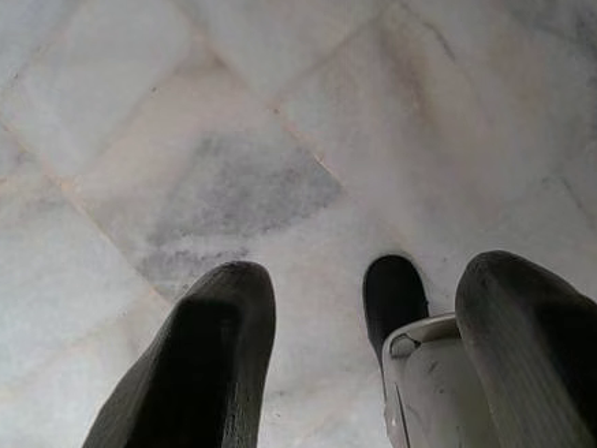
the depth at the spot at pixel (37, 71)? Approximately 72.6cm.
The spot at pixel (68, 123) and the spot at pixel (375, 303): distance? Somewhere around 44.2cm.
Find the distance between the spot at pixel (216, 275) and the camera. 9.6cm or so.
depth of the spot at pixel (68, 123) The depth is 71.6cm.
